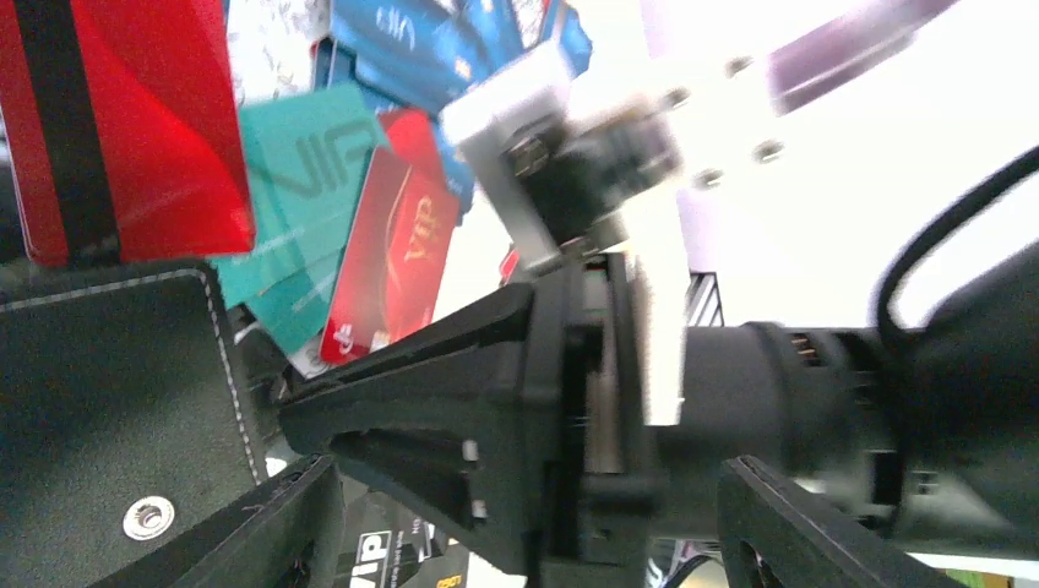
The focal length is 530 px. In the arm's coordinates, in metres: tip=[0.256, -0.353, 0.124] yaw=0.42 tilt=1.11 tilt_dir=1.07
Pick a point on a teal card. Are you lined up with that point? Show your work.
Teal card: at (311, 134)
Going straight down, the gripper lands at: (255, 445)
Gap right in the image ≈ 0.024 m
Gap up in the image ≈ 0.103 m
Image right, in the arm's axes = (cos(yaw), sin(yaw)) = (cos(0.42), sin(0.42)) = (0.913, 0.408)
Image up, in the arm's axes = (-sin(yaw), cos(yaw)) = (-0.408, 0.913)
Move = gap right × image right + gap up × image up = 0.024 × (0.913, 0.408) + 0.103 × (-0.408, 0.913) = (-0.020, 0.104) m
Target = tip + move = (0.256, -0.353) + (-0.020, 0.104) = (0.236, -0.249) m
Length of the move = √((-0.020)² + 0.104²) = 0.106 m
Lined up (within 0.02 m)? 0.106 ≥ 0.02, so no
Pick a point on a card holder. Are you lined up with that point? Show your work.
Card holder: at (128, 415)
Going straight down, the gripper lands at: (255, 445)
Gap right in the image ≈ -0.030 m
Gap up in the image ≈ 0.010 m
Image right, in the arm's axes = (cos(yaw), sin(yaw)) = (cos(0.42), sin(0.42)) = (0.913, 0.408)
Image up, in the arm's axes = (-sin(yaw), cos(yaw)) = (-0.408, 0.913)
Move = gap right × image right + gap up × image up = -0.030 × (0.913, 0.408) + 0.010 × (-0.408, 0.913) = (-0.031, -0.003) m
Target = tip + move = (0.256, -0.353) + (-0.031, -0.003) = (0.225, -0.356) m
Length of the move = √((-0.031)² + (-0.003)²) = 0.031 m
Lined up (within 0.02 m)? 0.031 ≥ 0.02, so no
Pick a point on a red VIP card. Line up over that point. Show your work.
Red VIP card: at (387, 287)
Going straight down, the gripper lands at: (255, 445)
Gap right in the image ≈ 0.064 m
Gap up in the image ≈ 0.052 m
Image right, in the arm's axes = (cos(yaw), sin(yaw)) = (cos(0.42), sin(0.42)) = (0.913, 0.408)
Image up, in the arm's axes = (-sin(yaw), cos(yaw)) = (-0.408, 0.913)
Move = gap right × image right + gap up × image up = 0.064 × (0.913, 0.408) + 0.052 × (-0.408, 0.913) = (0.037, 0.074) m
Target = tip + move = (0.256, -0.353) + (0.037, 0.074) = (0.293, -0.279) m
Length of the move = √(0.037² + 0.074²) = 0.083 m
Lined up before the move (within 0.02 m)? 0.083 ≥ 0.02, so no
